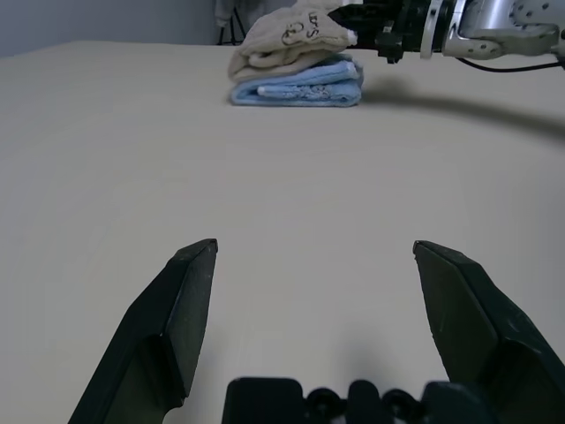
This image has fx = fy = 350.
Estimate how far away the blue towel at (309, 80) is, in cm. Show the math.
True size ≈ 15.5 cm
Opposite edges: (249, 80), (362, 80)
Size in pixels = 362 - 249 = 113 px
Distance = focal length * true size / size in pixels = 350 * 15.5 / 113 = 48.0 cm
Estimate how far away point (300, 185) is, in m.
0.325
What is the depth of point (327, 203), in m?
0.298
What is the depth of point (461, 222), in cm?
27.8
